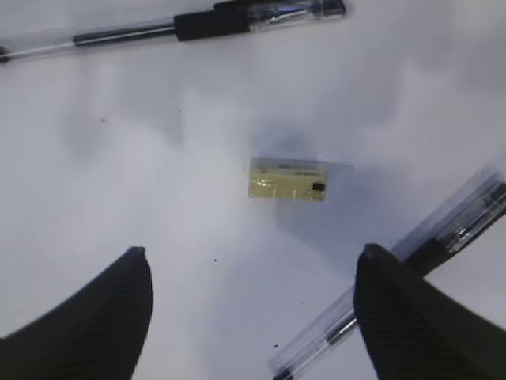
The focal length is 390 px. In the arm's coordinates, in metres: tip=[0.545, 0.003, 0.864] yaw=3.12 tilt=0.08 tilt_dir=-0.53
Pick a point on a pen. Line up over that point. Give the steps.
Pen: pixel (236, 16)
Going straight down, the gripper lands at: (256, 196)
Gap right in the picture ≈ -0.010 m
Gap up in the picture ≈ 0.070 m
Picture right, in the arm's axes = (cos(yaw), sin(yaw)) = (cos(3.12), sin(3.12)) = (-1.000, 0.022)
Picture up, in the arm's axes = (-sin(yaw), cos(yaw)) = (-0.022, -1.000)
Move = gap right × picture right + gap up × picture up = -0.010 × (-1.000, 0.022) + 0.070 × (-0.022, -1.000) = (0.008, -0.070) m
Target = tip + move = (0.545, 0.003) + (0.008, -0.070) = (0.553, -0.067) m
Length of the move = √(0.008² + (-0.070)²) = 0.070 m
Lined up already (within 0.02 m)? 0.070 ≥ 0.02, so no
